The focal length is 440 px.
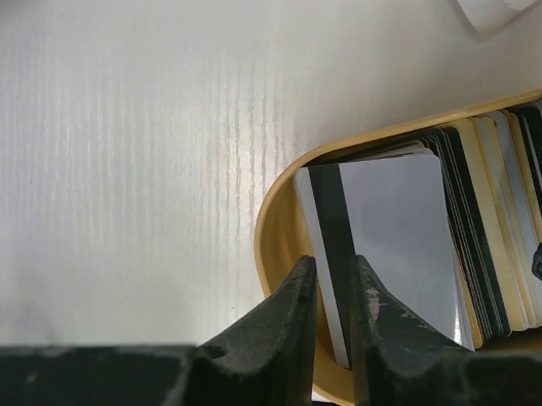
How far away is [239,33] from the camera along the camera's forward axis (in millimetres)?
187

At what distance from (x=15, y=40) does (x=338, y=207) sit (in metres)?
0.15

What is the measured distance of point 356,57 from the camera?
0.594 ft

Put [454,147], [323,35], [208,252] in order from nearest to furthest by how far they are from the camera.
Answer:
[454,147], [323,35], [208,252]

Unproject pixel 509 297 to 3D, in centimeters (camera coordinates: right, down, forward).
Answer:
(9.0, 3.6, 15.6)

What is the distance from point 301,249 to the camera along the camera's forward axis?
17.5 centimetres

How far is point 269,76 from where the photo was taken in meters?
0.19

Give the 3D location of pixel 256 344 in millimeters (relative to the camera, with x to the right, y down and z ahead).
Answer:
(-2, 25, 78)

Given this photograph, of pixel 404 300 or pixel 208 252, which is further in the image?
pixel 208 252

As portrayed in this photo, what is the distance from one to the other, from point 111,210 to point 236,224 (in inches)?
2.19

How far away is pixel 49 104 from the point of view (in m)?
0.20

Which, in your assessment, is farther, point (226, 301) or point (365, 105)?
point (226, 301)

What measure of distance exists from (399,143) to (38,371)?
0.451 feet

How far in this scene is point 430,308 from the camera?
15.2 centimetres

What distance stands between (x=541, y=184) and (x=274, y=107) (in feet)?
0.36

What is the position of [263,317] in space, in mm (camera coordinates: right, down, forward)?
(-1, 24, 94)

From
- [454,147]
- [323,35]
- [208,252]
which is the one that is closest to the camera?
[454,147]

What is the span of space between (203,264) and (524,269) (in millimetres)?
134

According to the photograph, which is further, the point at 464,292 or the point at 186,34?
the point at 186,34

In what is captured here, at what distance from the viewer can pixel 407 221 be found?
0.15 meters

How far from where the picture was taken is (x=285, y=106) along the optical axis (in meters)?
0.19

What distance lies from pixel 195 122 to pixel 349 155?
0.07m

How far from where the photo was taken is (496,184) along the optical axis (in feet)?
0.49
